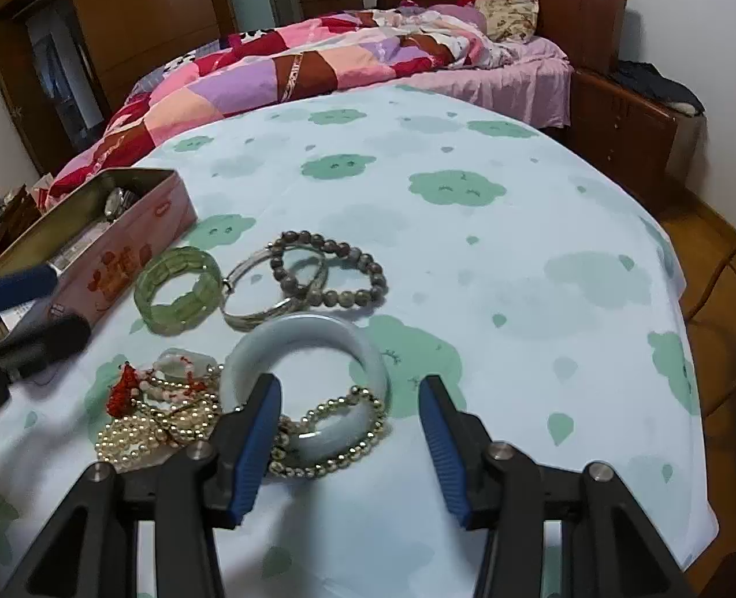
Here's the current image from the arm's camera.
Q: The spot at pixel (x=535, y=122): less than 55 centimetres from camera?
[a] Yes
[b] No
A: b
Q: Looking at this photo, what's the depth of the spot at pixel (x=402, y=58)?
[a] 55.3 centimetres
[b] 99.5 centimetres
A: b
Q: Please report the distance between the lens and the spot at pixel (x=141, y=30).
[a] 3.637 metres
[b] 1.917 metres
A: b
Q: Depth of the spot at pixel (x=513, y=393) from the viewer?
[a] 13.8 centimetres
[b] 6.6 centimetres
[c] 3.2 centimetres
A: a
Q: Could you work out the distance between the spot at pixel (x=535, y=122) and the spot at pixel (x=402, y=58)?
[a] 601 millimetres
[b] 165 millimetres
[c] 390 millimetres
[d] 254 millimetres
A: a
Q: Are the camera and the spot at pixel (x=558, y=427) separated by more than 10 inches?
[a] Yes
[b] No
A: b
